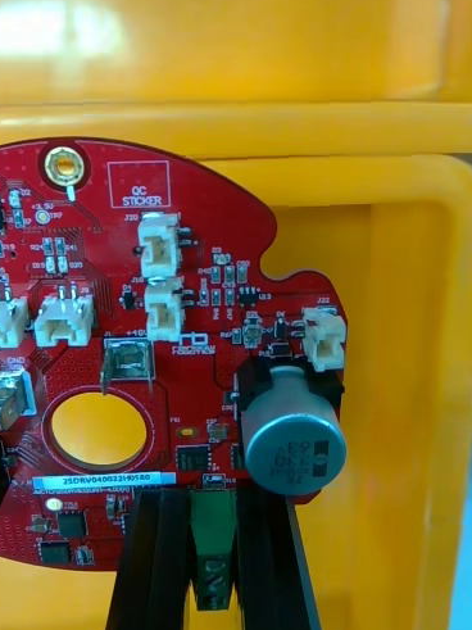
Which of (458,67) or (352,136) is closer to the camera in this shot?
(352,136)

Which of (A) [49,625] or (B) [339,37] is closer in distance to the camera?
(B) [339,37]

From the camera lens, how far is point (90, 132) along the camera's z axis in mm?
141

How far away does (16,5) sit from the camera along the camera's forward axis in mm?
179

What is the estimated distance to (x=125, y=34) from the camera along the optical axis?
18.7 cm

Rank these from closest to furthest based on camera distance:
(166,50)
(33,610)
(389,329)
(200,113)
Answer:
(200,113) → (166,50) → (389,329) → (33,610)

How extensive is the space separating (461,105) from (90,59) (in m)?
0.137

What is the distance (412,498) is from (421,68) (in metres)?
0.177

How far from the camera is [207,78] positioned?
196 millimetres

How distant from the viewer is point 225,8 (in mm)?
188

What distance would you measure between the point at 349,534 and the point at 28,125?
257 mm

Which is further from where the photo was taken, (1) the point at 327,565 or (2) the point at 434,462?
(1) the point at 327,565

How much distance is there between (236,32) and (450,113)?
9.3cm

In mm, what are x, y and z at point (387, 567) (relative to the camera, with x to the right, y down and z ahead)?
(70, 116, 247)

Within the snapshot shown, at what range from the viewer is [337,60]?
0.656 ft

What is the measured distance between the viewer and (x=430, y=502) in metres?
0.201

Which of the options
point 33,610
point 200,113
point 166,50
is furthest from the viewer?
point 33,610

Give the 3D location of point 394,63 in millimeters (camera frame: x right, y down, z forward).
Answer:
(66, -105, 203)

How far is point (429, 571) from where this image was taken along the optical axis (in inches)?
8.40

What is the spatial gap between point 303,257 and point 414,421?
0.081 m

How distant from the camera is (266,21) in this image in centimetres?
19.1

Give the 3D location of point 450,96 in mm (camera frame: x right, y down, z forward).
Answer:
(90, -91, 205)
